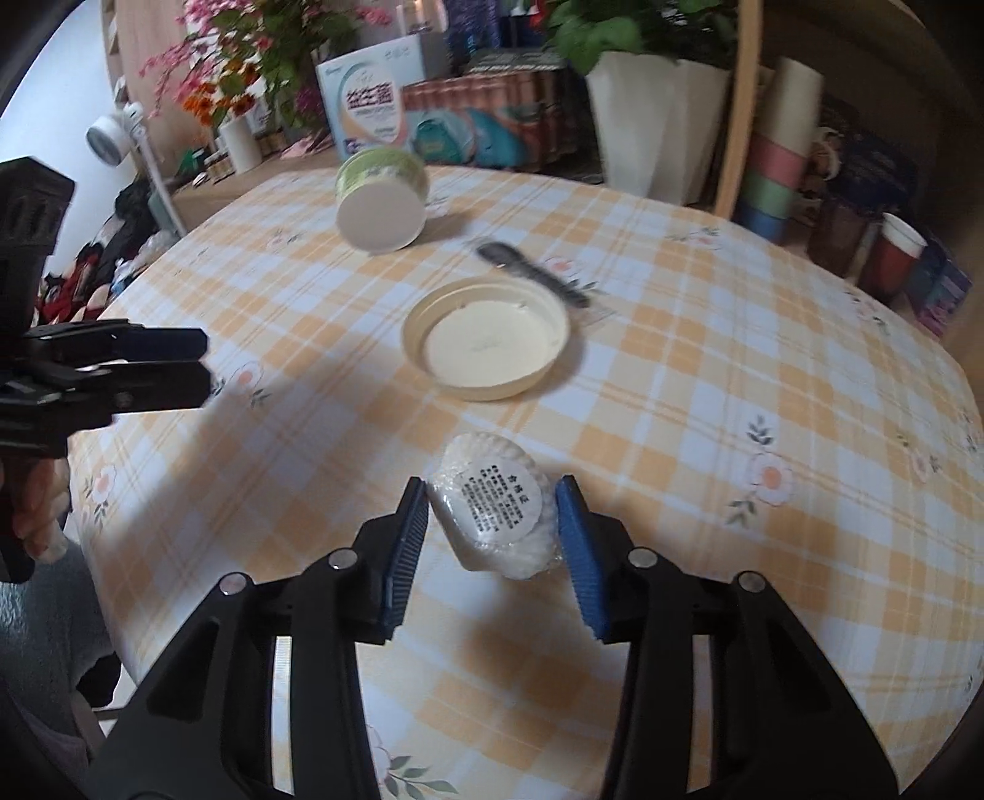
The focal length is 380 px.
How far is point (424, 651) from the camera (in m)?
0.12
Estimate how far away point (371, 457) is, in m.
0.18
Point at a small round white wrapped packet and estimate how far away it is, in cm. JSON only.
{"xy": [495, 508], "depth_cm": 11.2}
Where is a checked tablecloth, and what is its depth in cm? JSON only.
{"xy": [708, 382], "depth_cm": 18.8}
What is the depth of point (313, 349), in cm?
22.8
